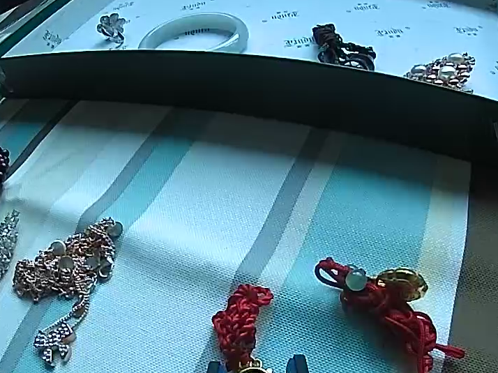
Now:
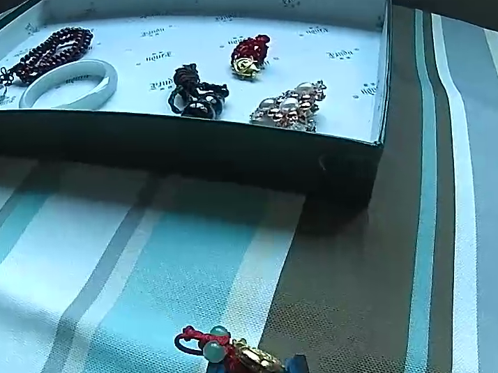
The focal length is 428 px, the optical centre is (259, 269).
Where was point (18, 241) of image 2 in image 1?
[163, 188]
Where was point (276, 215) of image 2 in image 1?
[447, 178]
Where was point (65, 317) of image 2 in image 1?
[243, 269]
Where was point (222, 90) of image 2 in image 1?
[369, 52]
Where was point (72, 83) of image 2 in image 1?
[193, 35]
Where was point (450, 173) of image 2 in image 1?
out of view
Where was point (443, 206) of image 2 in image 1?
out of view
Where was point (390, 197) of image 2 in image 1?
out of view
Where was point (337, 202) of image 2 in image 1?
out of view
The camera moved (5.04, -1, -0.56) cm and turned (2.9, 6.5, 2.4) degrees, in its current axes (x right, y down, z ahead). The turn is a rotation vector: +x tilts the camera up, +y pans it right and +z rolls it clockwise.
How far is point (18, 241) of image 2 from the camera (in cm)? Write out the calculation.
In image 1: (163, 188)
Lens distortion: too large to triangulate
Estimated depth ≈ 17.5 cm
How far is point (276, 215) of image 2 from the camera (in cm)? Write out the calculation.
In image 1: (447, 178)
Lens distortion: too large to triangulate
Estimated depth ≈ 17.6 cm
